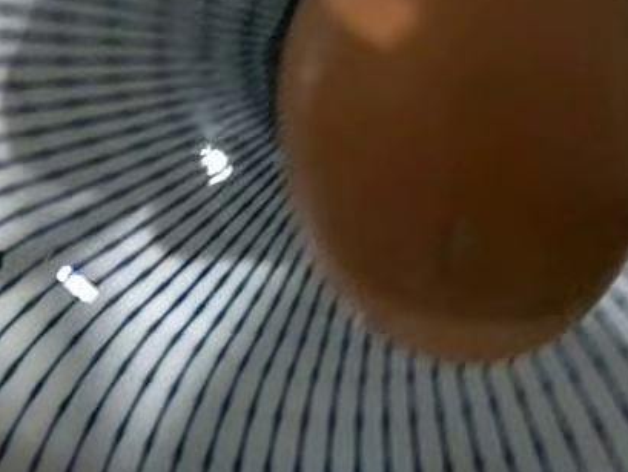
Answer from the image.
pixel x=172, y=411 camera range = 0.165 m
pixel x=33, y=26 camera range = 0.129 m
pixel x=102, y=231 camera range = 0.148 m
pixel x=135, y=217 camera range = 0.146 m
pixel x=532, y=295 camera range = 0.112 m
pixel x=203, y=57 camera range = 0.134 m
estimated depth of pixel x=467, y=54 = 0.102 m
